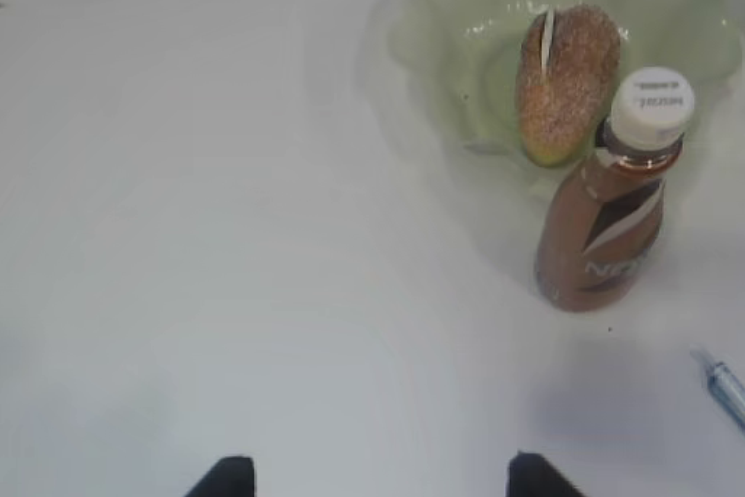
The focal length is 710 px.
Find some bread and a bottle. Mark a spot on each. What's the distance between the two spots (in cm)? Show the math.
Bread: pixel (559, 100), depth ~ 43.8 cm
Bottle: pixel (604, 211), depth ~ 34.5 cm
Offset in the image plane ~ 8.1 cm
Depth offset = 43.8 - 34.5 = 9.3 cm
Straight-line distance = sqrt(offset in the image plane**2 + depth offset**2) = sqrt(8.1**2 + 9.3**2) = 12.3 cm
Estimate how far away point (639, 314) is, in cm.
43.3
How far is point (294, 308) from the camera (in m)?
0.452
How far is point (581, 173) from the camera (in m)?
0.348
